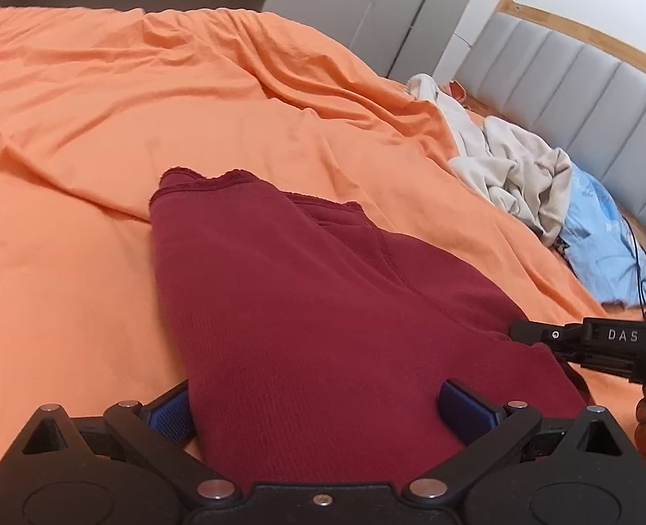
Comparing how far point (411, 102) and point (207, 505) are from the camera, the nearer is point (207, 505).
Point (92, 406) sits 12.4 cm from the camera.
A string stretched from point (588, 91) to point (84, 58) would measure 135.1 cm.
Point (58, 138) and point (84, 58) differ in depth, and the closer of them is point (58, 138).
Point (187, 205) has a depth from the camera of 22.3 cm.
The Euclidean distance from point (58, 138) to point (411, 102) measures 67.1 cm.
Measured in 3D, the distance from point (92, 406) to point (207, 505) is 10.8 cm.
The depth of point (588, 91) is 83.4 cm.
